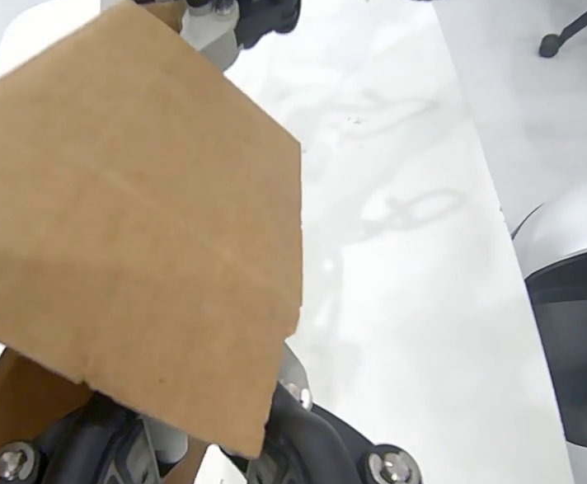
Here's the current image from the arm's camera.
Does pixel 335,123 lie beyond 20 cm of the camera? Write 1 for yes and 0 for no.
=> 1
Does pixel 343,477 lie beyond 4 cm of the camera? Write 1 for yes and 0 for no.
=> 1
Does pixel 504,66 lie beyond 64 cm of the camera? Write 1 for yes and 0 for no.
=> 1
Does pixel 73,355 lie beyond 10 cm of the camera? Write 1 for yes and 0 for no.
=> 0
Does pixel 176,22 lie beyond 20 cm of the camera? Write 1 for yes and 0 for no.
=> 0
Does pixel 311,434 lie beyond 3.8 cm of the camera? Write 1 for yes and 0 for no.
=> 1
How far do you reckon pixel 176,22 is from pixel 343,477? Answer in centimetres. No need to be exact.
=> 16
